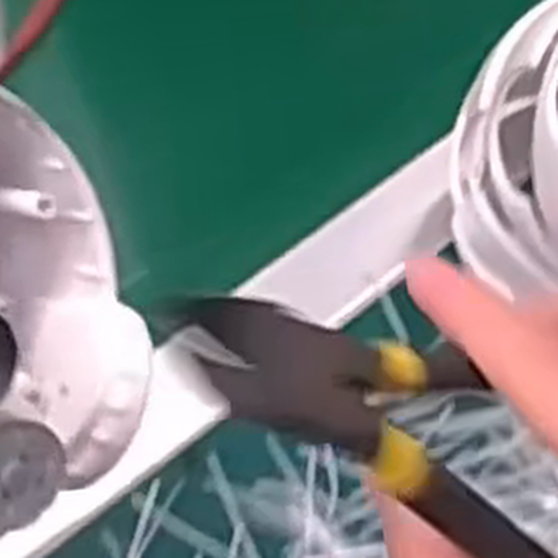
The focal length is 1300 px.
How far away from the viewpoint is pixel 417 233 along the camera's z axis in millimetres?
527

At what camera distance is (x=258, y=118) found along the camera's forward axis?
45.29 inches

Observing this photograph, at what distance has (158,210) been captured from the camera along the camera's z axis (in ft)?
3.74

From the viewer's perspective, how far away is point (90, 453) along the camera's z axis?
307 mm

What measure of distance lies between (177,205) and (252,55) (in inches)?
5.83

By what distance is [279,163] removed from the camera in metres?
1.16

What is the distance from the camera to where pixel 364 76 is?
114.7 cm

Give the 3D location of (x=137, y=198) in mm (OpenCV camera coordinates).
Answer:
(-122, -70, 1133)

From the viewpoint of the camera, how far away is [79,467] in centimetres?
30.7

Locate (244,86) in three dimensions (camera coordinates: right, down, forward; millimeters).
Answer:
(-31, -170, 1144)

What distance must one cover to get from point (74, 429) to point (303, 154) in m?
0.86

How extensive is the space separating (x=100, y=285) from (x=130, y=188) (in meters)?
0.81

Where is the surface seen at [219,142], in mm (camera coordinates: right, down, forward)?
(-52, -120, 1145)

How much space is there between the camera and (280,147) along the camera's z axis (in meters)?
1.15

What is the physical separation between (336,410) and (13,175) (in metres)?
0.13

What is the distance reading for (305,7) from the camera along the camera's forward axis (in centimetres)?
113.4
